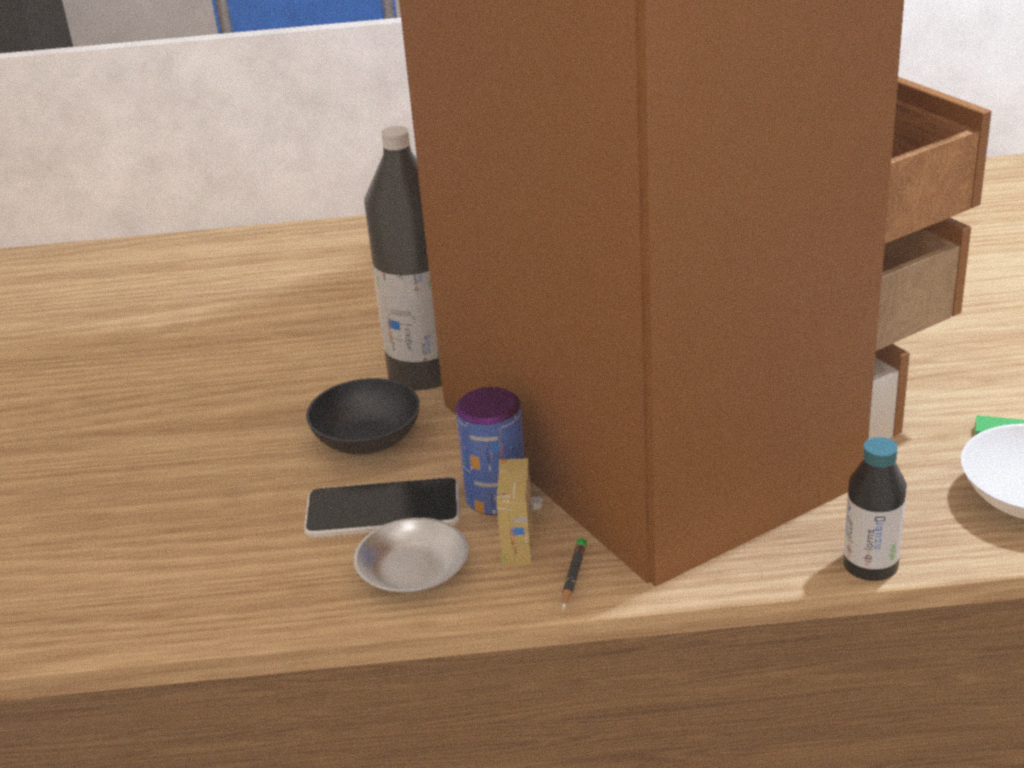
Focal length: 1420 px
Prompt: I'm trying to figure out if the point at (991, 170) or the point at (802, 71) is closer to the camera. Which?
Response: In this photo, of the point at (991, 170) and the point at (802, 71), the one closer to the camera is the point at (802, 71).

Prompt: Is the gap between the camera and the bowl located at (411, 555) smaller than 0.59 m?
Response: no

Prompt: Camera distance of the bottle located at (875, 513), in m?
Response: The bottle located at (875, 513) is at a depth of 1.31 m.

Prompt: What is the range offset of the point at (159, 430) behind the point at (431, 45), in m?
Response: Behind the point at (431, 45), at a greater camera distance, sits the point at (159, 430), by 0.28 m.

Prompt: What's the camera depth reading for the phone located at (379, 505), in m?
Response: In this image, the depth of the phone located at (379, 505) is roughly 1.49 m.

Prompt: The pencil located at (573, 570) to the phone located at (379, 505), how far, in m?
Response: Going straight from the pencil located at (573, 570) to the phone located at (379, 505) covers 0.23 m.

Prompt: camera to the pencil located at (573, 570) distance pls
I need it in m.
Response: Along the camera's viewing axis, the pencil located at (573, 570) is 1.38 m out.

